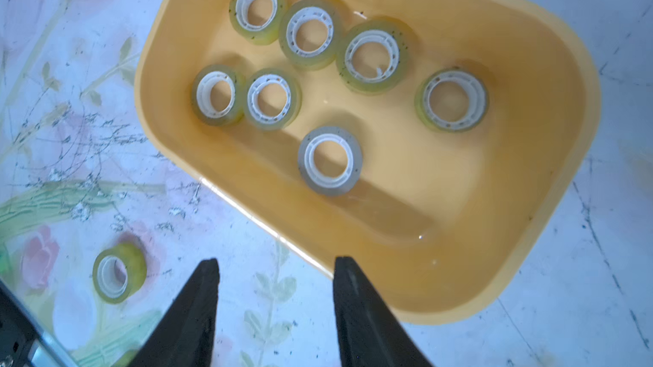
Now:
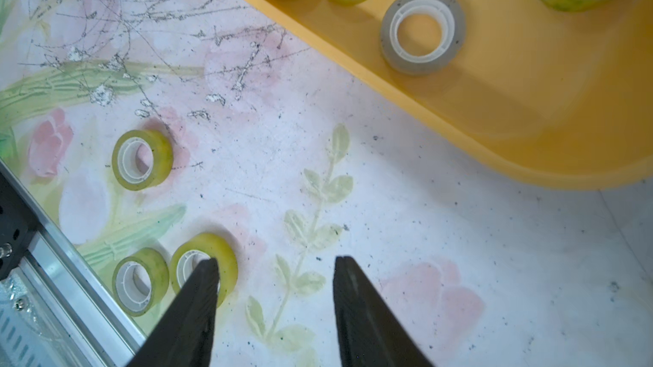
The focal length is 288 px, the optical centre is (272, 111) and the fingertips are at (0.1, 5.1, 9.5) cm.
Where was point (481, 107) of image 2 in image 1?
[388, 215]
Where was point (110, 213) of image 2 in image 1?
[97, 319]
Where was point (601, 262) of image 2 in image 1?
[496, 342]
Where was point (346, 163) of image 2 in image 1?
[289, 265]
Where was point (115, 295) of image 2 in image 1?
out of view
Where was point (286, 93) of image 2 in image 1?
[234, 206]
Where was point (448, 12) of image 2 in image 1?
[347, 145]
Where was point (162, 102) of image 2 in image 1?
[132, 216]
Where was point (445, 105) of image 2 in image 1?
[361, 213]
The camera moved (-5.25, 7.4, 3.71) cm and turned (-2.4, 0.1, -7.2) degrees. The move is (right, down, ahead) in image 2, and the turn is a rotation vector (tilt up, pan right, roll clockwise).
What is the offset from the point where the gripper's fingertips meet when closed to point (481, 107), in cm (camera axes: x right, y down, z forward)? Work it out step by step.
Match in image 1: (388, 215)
Lens distortion: small
Without the rotation = (388, 215) rotated by (2.4, -0.1, 7.2) degrees = (373, 215)
Disparity in x = 373 - 481 = -108 px
Pixels from centre = 373 - 272 = 101 px
Depth = (focal length * move right - pixels from centre * move ahead) / disparity = (288 * (-5.25) - 101 * 3.71) / (-108) = (-1512 - 374.71) / (-108) = -1886.71 / (-108) = 17.5 cm
Right of the camera = (x - centre x) * depth / focal length = (481 - 272) * 17.5 / 288 = 12.7 cm
Down from the camera = (y - centre y) * depth / focal length = (107 - 111) * 17.5 / 288 = -0.2 cm
From the fingertips = (right, down, depth) - fingertips = (12.7, -0.2, 17.5) - (0.1, 5.1, 9.5) = (12.6, -5.3, 8.0) cm
If I closed now, would that point be between the fingertips? no
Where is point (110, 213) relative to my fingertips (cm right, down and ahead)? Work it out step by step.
Match in image 1: (97, 319)
Lens distortion: small, but non-square pixels can throw off triangulation
Estimated depth ~ 25.9 cm
Right of the camera ~ -14.6 cm
Down from the camera ~ 8.6 cm
From the fingertips = (right, down, depth) - fingertips = (-14.6, 8.6, 25.9) - (0.1, 5.1, 9.5) = (-14.7, 3.5, 16.4) cm
If I closed now, would that point be between the fingertips? no
